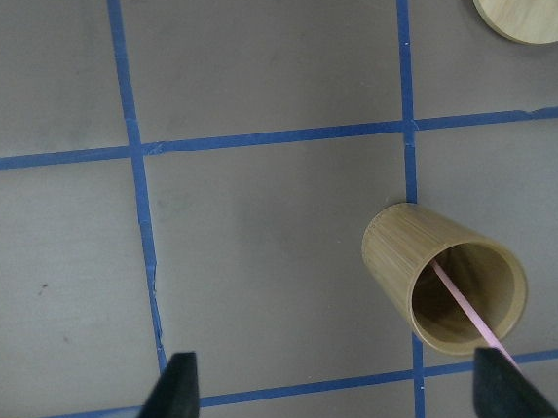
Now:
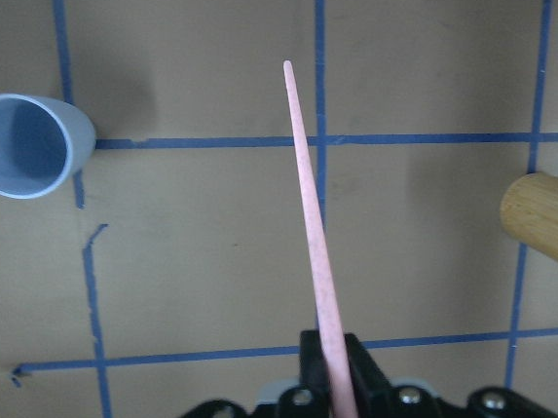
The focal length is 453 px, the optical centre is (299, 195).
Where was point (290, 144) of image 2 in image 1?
[97, 158]
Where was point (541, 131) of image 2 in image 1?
[416, 117]
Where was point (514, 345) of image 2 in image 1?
[422, 386]
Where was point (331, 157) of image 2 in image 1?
[151, 169]
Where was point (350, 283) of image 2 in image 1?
[199, 322]
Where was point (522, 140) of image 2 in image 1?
[393, 131]
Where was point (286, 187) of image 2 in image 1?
[101, 210]
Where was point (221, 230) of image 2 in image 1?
[28, 267]
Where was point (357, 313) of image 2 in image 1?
[214, 359]
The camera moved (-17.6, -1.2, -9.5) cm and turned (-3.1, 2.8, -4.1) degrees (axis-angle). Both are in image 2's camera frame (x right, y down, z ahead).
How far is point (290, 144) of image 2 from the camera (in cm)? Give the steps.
In image 1: (97, 158)
Lens distortion: small
With the camera's turn undone = (97, 158) rotated by (3.1, -2.8, 4.1) degrees = (73, 116)
Disparity in x = 73 − 290 = -217 px
Pixels from centre = 73 − 299 = -226 px
Depth = (focal length × move right − pixels from centre × move ahead) / disparity = (453 × (-17.6) − (-226) × (-9.5)) / (-217) = (-7972.8 − 2147) / (-217) = -10119.8 / (-217) = 46.6 cm
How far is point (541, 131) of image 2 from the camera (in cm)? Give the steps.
In image 1: (416, 117)
Lens distortion: small
With the camera's turn undone = (416, 117) rotated by (3.1, -2.8, 4.1) degrees = (400, 100)
Disparity in x = 400 − 541 = -141 px
Pixels from centre = 400 − 299 = 101 px
Depth = (focal length × move right − pixels from centre × move ahead) / disparity = (453 × (-17.6) − 101 × (-9.5)) / (-141) = (-7972.8 − (-959.5)) / (-141) = -7013.3 / (-141) = 49.7 cm
